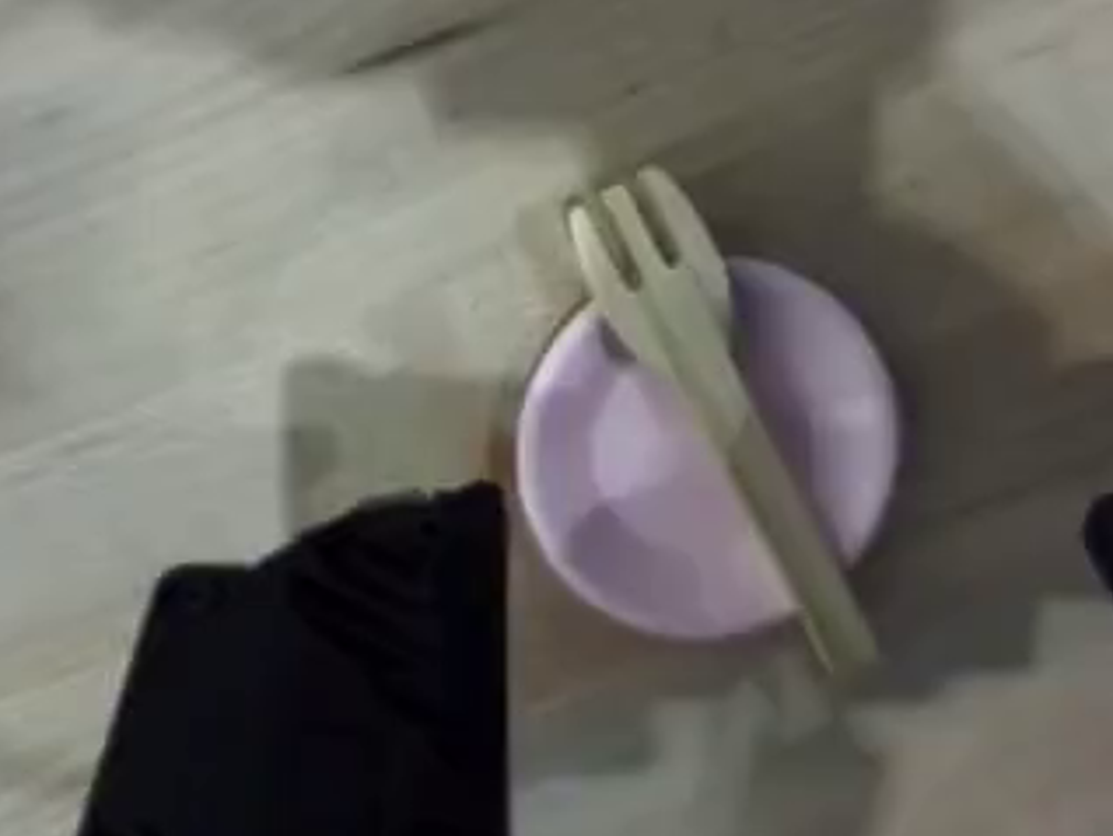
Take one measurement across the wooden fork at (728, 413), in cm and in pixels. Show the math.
True size ≈ 11.2 cm
Endpoints: (604, 185), (866, 664)
Apparent size = √((866 − 604)² + (664 − 185)²) = 546 px
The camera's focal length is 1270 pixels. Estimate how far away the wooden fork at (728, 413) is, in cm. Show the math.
Depth = focal length × true size ÷ apparent size = 1270 × 11.2 ÷ 546 = 26.1 cm
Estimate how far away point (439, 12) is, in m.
0.247
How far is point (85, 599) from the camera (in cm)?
26.4
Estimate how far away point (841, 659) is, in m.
0.264
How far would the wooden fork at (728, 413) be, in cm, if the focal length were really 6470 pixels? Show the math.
Depth = focal length × true size ÷ apparent size = 6470 × 11.2 ÷ 546 = 132.7 cm
